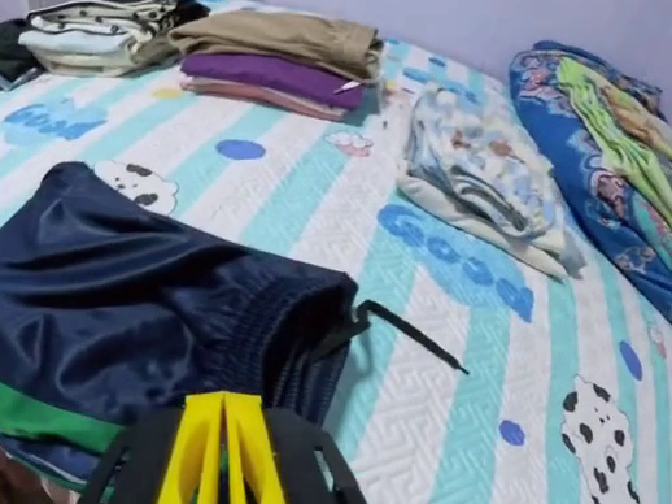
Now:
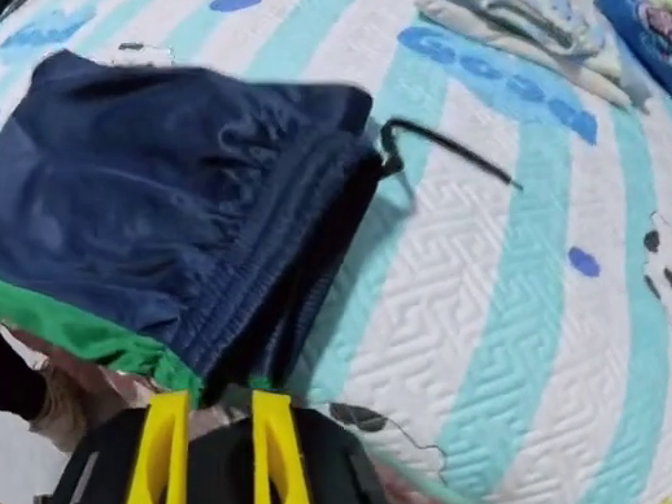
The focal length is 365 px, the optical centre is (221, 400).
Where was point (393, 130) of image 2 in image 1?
[368, 314]
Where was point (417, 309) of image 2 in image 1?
[377, 485]
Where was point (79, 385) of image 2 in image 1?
[8, 480]
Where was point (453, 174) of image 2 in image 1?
[414, 362]
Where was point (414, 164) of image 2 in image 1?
[383, 350]
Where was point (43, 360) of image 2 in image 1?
out of view
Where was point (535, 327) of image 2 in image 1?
[470, 495]
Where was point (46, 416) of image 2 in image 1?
out of view
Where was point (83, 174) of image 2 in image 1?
[86, 308]
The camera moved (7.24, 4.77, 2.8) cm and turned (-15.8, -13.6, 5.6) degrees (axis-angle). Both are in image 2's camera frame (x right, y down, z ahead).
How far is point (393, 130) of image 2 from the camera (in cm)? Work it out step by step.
In image 1: (368, 314)
Lens distortion: too large to triangulate
Depth ≈ 28.0 cm
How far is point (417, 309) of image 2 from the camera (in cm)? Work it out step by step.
In image 1: (377, 485)
Lens distortion: too large to triangulate
Depth ≈ 26.2 cm
